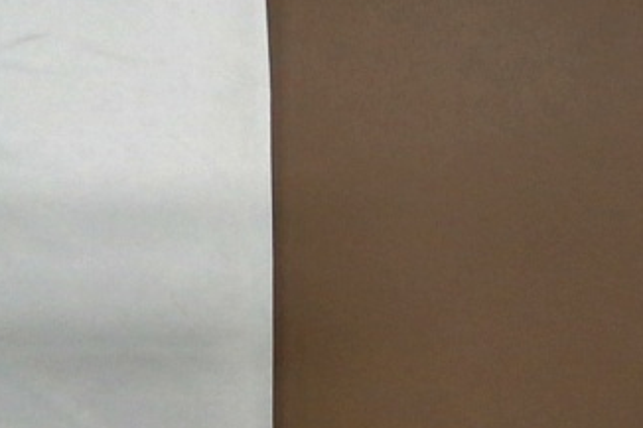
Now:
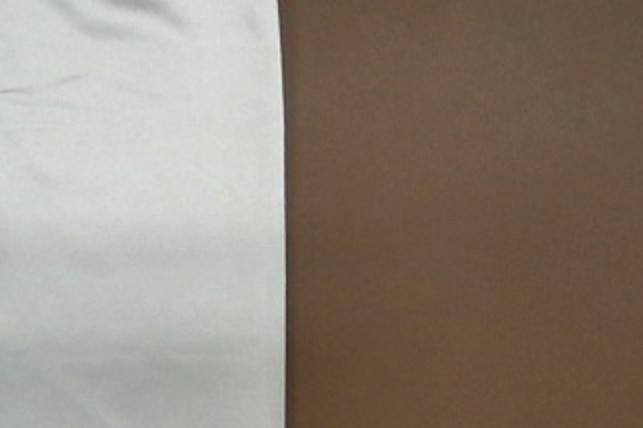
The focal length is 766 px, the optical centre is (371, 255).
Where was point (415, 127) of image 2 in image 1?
[417, 93]
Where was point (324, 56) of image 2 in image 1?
[315, 13]
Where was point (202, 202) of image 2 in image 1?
[179, 177]
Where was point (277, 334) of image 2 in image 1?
[264, 324]
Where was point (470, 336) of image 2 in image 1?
[477, 326]
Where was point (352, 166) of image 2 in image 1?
[346, 138]
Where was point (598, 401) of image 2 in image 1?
[616, 396]
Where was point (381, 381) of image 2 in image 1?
[379, 375]
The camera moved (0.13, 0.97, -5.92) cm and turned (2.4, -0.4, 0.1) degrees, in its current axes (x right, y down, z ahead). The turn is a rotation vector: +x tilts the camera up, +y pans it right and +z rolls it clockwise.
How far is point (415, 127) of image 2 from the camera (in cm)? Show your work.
In image 1: (417, 93)
Lens distortion: small
Without the rotation = (417, 93) rotated by (-2.4, 0.4, -0.1) degrees = (422, 126)
Shift in x = 422 − 415 = 7 px, too small to triangulate
Depth by eye ≈ 58.3 cm
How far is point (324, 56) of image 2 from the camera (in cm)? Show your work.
In image 1: (315, 13)
Lens distortion: small
Without the rotation = (315, 13) rotated by (-2.4, 0.4, -0.1) degrees = (321, 48)
Shift in y = 48 − 56 = -8 px, too small to triangulate
Depth by eye ≈ 57.2 cm
